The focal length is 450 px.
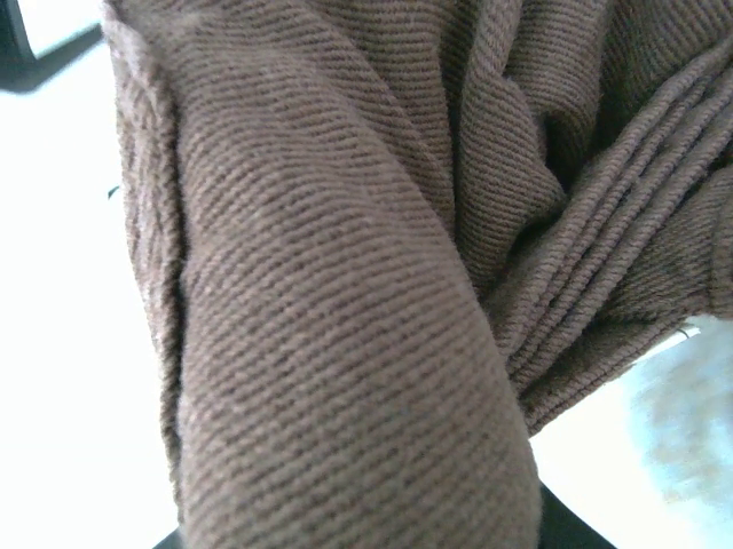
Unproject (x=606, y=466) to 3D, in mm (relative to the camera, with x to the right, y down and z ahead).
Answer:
(85, 69, 161)

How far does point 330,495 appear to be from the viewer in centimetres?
5.5

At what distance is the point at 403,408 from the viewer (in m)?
0.06

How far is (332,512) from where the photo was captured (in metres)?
0.05

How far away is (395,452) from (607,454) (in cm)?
13.9

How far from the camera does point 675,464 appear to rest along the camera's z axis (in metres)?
0.14

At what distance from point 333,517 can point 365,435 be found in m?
0.01

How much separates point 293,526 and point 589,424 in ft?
0.50

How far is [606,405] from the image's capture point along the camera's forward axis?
0.548 ft

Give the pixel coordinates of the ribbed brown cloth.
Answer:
(344,320)

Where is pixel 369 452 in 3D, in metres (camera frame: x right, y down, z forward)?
(0.000, 0.022, 0.057)

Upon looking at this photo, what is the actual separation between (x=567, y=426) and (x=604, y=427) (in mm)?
16

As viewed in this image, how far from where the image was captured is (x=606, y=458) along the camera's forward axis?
6.37 inches

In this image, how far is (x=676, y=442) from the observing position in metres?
0.14

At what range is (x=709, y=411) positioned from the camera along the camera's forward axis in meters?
0.14

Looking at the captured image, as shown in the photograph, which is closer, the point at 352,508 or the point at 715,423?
the point at 352,508

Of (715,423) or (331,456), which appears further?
(715,423)
